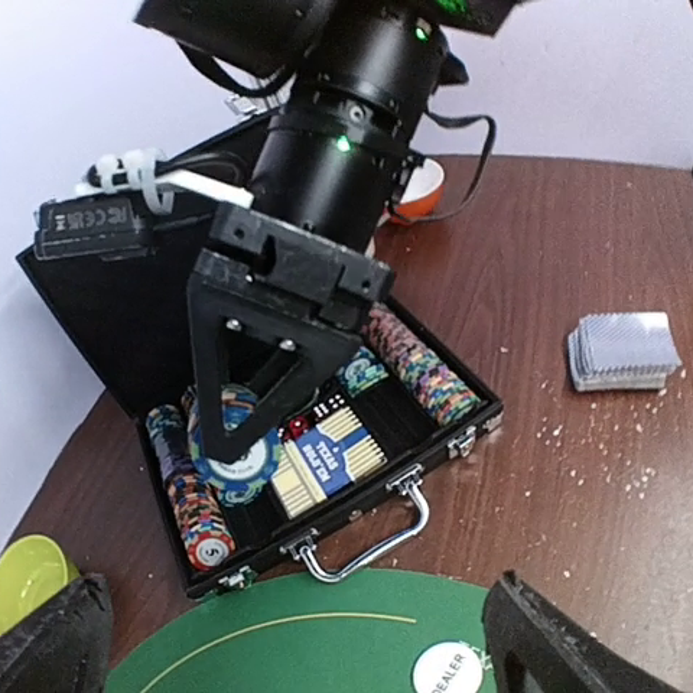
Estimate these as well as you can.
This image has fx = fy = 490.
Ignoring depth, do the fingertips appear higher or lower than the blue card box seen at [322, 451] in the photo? lower
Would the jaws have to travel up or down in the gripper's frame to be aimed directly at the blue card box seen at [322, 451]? down
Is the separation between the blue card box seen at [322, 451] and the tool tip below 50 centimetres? yes
